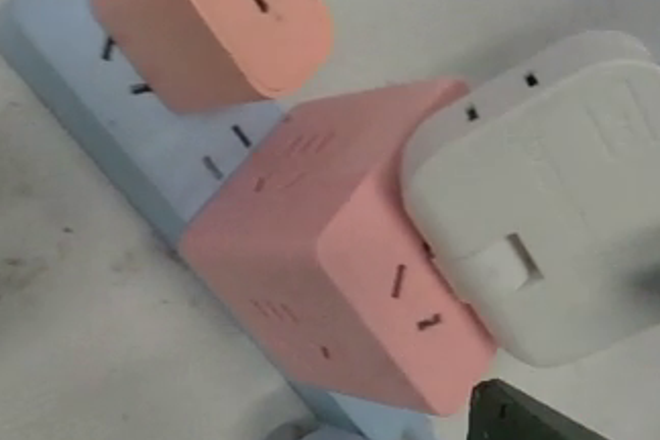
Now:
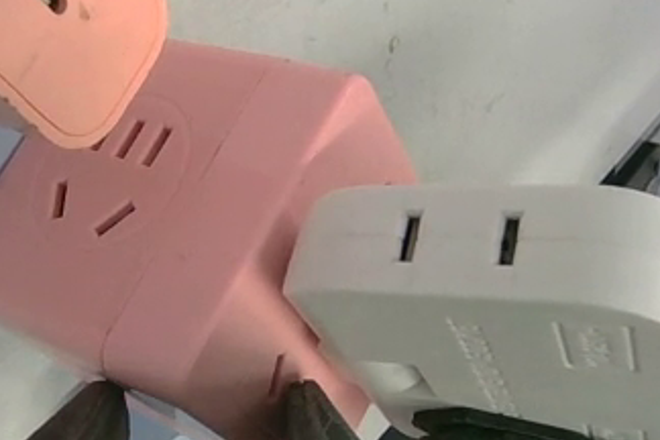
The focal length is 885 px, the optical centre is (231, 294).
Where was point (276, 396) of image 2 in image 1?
moved
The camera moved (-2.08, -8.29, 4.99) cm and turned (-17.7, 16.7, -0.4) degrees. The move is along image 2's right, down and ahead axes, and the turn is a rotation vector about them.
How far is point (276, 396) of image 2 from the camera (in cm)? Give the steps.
Same point in image 1: it moved, so can't triangulate
Depth by eye ≈ 14.1 cm
